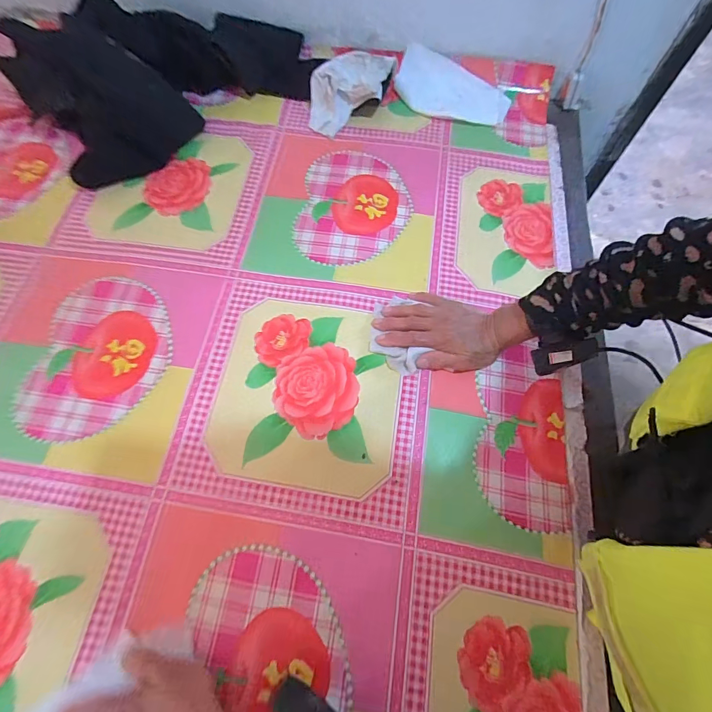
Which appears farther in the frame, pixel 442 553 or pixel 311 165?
pixel 311 165

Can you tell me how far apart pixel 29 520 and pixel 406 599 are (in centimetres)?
42.6

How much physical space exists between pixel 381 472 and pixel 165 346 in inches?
13.01

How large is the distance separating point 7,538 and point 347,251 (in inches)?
21.22

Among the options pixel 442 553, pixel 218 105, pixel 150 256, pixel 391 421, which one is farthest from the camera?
pixel 218 105

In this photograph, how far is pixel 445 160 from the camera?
0.680 meters

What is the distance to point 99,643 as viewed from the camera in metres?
0.393

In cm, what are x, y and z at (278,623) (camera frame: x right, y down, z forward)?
(-7.9, 27.4, 40.2)

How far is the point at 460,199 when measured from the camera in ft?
2.107

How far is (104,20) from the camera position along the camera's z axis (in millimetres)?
618

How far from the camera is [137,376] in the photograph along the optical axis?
1.681ft

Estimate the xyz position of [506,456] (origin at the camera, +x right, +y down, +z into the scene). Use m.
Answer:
(0.182, 0.122, 0.475)

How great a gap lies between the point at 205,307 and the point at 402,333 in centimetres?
28.0

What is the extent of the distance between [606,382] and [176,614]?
57.3cm

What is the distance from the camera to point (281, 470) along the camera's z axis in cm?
46.5

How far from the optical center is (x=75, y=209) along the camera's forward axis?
0.643 m

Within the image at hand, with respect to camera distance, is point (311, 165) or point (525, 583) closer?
point (525, 583)

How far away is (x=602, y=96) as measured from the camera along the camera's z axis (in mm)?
730

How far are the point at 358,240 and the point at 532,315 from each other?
0.925 ft

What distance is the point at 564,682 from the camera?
1.267 ft

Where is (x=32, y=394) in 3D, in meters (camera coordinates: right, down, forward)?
(-0.416, 0.050, 0.504)

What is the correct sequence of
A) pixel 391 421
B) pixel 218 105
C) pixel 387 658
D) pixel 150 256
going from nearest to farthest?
pixel 387 658 < pixel 391 421 < pixel 150 256 < pixel 218 105

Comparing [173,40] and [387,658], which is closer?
[387,658]
